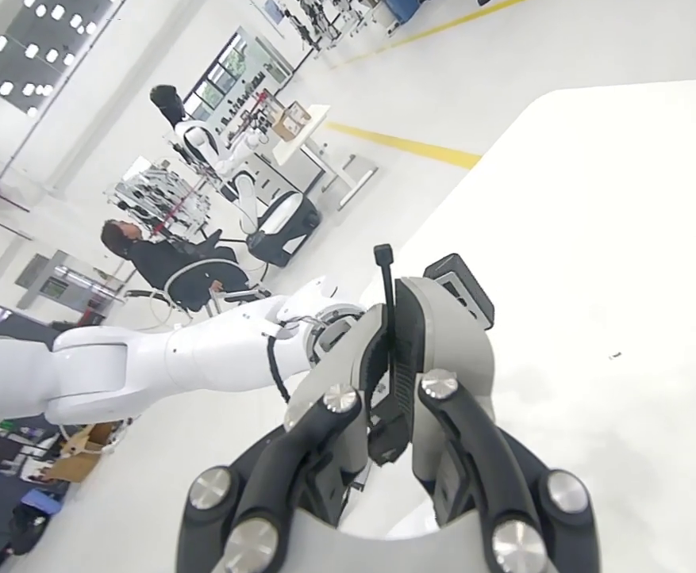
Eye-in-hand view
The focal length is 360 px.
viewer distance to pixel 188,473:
244 centimeters
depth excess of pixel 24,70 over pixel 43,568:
191 centimeters
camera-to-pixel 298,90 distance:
569 centimeters
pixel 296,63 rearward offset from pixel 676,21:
428 centimeters
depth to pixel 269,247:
302 centimeters
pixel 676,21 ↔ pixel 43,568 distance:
589 centimeters
